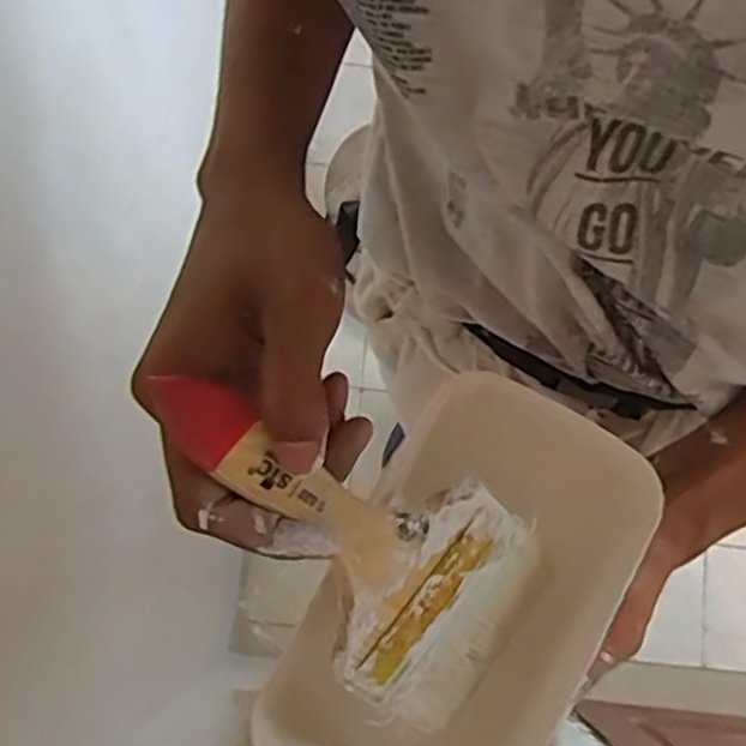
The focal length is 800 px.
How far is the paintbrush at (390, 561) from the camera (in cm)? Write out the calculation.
Opposite edges: (155, 409), (538, 556)
Real span parallel to the image plane ≈ 15.2 cm
Span in pixels = sqrt((538 - 155)^2 + (556 - 409)^2) = 410 px
Depth = focal length * real span / span in pixels = 800 * 15.2 / 410 = 29.7 cm
